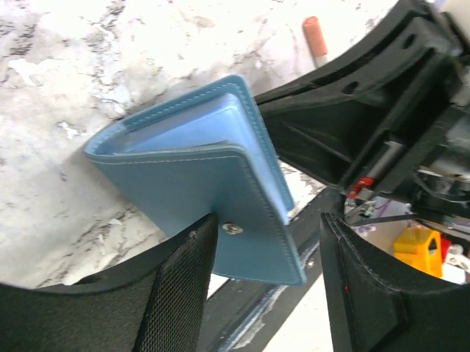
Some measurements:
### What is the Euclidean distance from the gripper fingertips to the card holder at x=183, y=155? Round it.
5 centimetres

